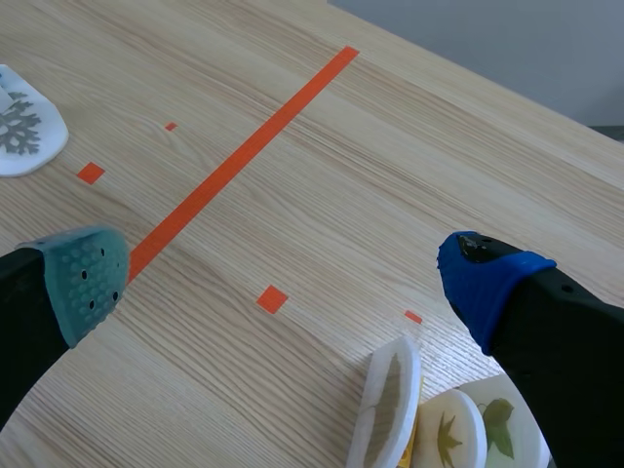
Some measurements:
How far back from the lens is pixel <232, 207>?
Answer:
0.369 meters
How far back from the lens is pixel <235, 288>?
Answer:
0.333 meters
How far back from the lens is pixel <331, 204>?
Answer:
0.383 meters
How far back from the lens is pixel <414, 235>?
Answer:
0.377 meters
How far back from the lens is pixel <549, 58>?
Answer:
1.226 meters
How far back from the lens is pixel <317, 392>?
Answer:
0.302 meters
